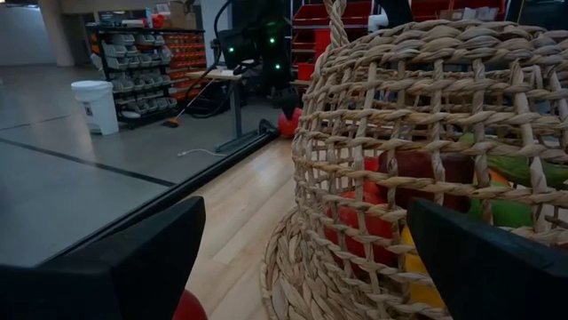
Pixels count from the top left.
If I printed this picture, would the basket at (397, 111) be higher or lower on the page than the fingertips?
Higher.
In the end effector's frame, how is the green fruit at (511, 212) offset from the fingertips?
Right: 0.123m; down: 0.031m; forward: 0.052m.
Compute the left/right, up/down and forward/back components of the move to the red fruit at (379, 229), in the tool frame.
Right: 0.056m; down: 0.061m; forward: 0.080m.
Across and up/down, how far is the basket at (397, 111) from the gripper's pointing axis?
Right: 0.063m; up: 0.021m.
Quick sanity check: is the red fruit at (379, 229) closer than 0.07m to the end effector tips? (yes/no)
No.
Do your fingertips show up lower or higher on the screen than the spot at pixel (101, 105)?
Lower.
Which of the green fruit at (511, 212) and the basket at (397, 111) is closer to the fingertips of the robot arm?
The basket.
